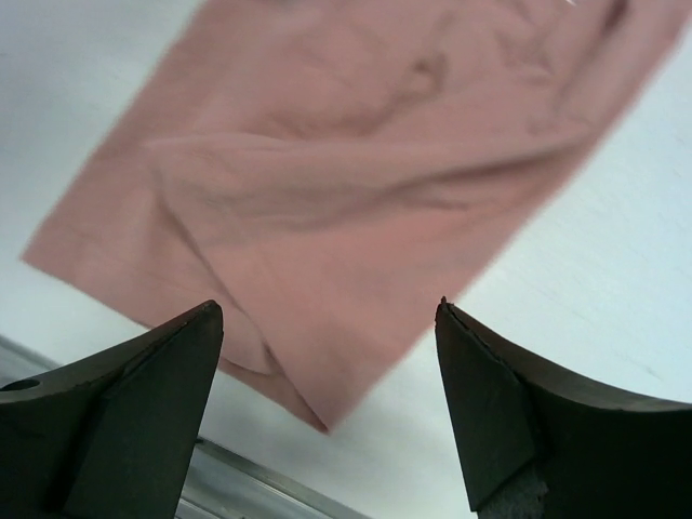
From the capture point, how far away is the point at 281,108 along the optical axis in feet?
0.76

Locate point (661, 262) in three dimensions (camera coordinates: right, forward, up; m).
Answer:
(0.200, 0.266, 0.002)

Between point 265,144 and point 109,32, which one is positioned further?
point 109,32

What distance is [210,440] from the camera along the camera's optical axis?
0.23 metres

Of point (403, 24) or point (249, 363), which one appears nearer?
point (249, 363)

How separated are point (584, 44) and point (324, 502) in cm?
30.7

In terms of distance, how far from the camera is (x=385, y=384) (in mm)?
246

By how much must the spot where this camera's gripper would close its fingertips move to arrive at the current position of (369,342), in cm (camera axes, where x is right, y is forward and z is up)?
(1.9, 8.8, -2.6)

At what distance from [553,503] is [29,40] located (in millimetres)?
309

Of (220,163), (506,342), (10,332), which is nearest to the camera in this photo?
(506,342)

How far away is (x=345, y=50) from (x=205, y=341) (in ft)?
0.60

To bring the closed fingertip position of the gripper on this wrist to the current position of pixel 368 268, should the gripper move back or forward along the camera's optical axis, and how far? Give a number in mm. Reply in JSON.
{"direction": "forward", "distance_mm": 84}

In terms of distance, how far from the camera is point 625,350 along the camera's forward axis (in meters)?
0.26

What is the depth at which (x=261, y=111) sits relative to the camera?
0.23 m

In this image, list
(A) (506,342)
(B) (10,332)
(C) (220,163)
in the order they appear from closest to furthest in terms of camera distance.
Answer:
(A) (506,342)
(C) (220,163)
(B) (10,332)

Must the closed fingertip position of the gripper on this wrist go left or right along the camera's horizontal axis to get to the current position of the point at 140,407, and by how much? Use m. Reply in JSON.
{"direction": "left", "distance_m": 0.038}

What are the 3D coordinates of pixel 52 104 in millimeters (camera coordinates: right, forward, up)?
(-162, 230, 89)

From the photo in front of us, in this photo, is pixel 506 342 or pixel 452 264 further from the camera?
pixel 452 264

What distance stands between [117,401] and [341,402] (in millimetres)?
164

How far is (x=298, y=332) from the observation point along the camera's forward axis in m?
0.22

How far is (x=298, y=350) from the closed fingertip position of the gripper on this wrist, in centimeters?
8.2

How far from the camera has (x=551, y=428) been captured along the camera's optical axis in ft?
0.22

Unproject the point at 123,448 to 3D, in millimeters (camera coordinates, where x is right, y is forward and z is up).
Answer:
(-44, 84, -36)

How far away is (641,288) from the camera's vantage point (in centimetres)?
26.5

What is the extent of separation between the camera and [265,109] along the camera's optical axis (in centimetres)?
23.0

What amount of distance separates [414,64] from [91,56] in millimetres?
181
